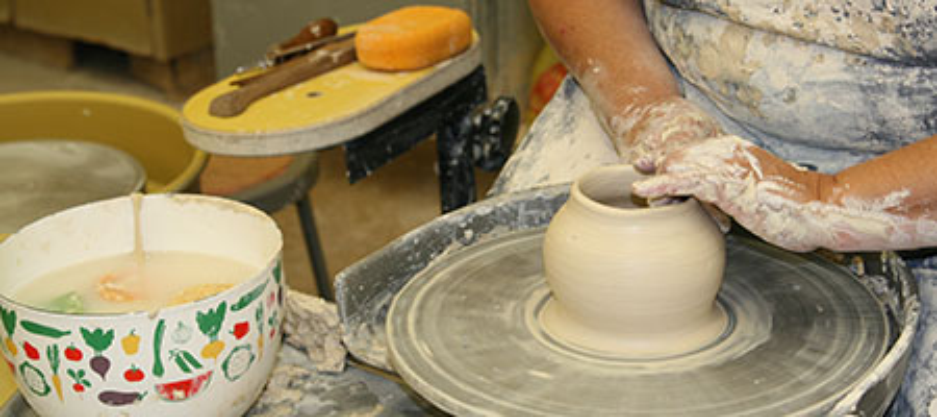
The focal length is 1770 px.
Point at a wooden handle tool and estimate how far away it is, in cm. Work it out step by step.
Location: (284, 78)
Edges: (209, 113), (352, 44)
Size in the image = sqrt((352 - 209)^2 + (113 - 44)^2) = 159 px
Physical size: about 16.4 cm
Depth = focal length * physical size / size in the image = 1770 * 16.4 / 159 = 182.6 cm
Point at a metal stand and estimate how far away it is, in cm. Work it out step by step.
Location: (452, 136)
Edges: (346, 163), (519, 119)
Size in the image = sqrt((519 - 346)^2 + (163 - 119)^2) = 179 px
Physical size: about 18.6 cm
Depth = focal length * physical size / size in the image = 1770 * 18.6 / 179 = 183.9 cm
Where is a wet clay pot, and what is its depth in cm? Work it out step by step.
Location: (631, 272)
Edges: (561, 209), (713, 340)
Size in the image = sqrt((713 - 561)^2 + (340 - 209)^2) = 201 px
Physical size: about 14.9 cm
Depth = focal length * physical size / size in the image = 1770 * 14.9 / 201 = 131.2 cm
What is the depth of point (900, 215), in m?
1.353
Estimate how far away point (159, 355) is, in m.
1.268
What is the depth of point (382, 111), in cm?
177.1
